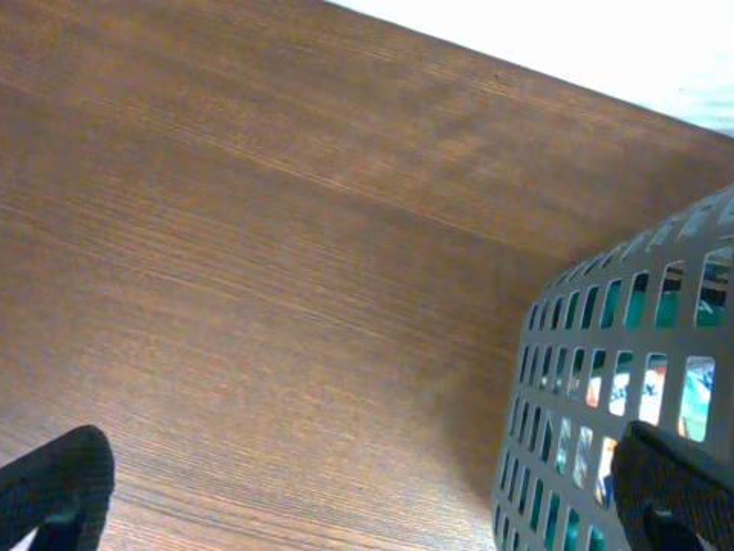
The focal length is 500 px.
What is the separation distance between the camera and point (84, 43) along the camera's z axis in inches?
15.41

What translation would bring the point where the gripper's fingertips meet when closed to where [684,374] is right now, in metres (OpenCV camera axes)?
(0.096, -0.004, 0.053)

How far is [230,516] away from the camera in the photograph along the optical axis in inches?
14.25

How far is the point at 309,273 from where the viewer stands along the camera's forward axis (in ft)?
1.258

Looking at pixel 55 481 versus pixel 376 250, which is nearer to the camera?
pixel 55 481

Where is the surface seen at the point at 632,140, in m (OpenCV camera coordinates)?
(0.223, -0.114, 0.412)

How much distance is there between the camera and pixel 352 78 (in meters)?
0.402

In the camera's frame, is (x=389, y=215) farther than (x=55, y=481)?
Yes

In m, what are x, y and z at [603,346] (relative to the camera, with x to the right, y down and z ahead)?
(0.105, 0.032, 0.217)

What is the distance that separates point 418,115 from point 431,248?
10.9 centimetres

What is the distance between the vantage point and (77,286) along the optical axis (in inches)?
14.64

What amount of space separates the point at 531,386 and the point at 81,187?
0.355 metres

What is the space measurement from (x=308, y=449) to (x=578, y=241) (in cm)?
26.9

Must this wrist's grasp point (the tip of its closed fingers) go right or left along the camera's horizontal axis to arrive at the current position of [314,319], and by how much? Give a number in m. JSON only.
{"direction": "left", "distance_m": 0.040}

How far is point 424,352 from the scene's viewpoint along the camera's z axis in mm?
383

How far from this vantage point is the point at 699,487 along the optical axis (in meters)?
0.072

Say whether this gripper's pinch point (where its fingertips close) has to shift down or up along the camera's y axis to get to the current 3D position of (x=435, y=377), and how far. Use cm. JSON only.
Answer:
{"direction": "down", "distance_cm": 4.4}

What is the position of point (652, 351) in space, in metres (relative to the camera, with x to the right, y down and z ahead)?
(0.103, 0.027, 0.176)

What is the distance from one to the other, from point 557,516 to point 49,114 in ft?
1.436

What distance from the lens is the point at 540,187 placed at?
40.2 centimetres

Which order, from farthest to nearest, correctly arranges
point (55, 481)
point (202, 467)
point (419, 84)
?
point (419, 84), point (202, 467), point (55, 481)

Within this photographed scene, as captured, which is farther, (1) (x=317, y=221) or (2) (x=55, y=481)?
(1) (x=317, y=221)

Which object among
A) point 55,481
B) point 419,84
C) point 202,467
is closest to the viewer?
point 55,481

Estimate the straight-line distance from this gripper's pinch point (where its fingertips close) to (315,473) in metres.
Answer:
0.298

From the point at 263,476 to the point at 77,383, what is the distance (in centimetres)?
15.3

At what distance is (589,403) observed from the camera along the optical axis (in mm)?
220

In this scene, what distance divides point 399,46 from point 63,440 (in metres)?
0.397
